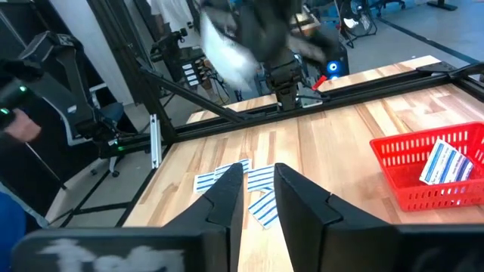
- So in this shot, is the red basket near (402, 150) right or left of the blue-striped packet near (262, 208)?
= right
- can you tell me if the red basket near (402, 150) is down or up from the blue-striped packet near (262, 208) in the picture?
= up
